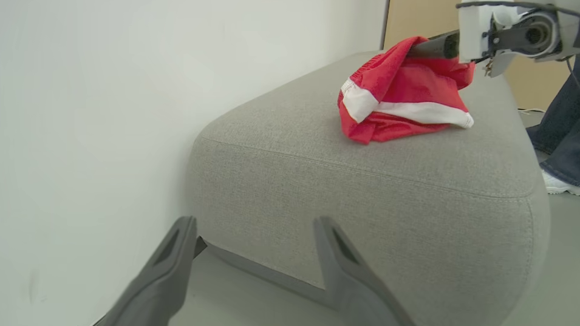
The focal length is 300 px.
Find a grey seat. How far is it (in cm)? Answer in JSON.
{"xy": [359, 204], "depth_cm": 38.7}
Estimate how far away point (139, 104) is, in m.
0.481
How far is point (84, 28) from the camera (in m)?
0.379
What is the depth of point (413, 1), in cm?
128.8
